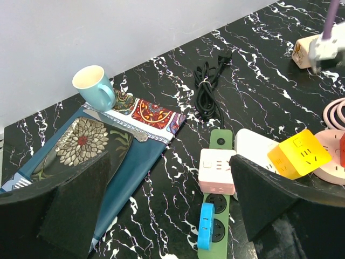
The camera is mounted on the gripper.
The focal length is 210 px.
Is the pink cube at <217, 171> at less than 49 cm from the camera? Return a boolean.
true

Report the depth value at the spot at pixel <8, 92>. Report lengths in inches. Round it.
Somewhere near 22 in.

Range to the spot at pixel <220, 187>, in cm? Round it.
34 cm or so.

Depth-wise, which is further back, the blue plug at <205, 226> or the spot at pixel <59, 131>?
I think the spot at pixel <59, 131>.

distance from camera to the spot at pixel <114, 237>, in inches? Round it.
I'd say 16 in.

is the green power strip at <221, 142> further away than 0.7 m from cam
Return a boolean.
false

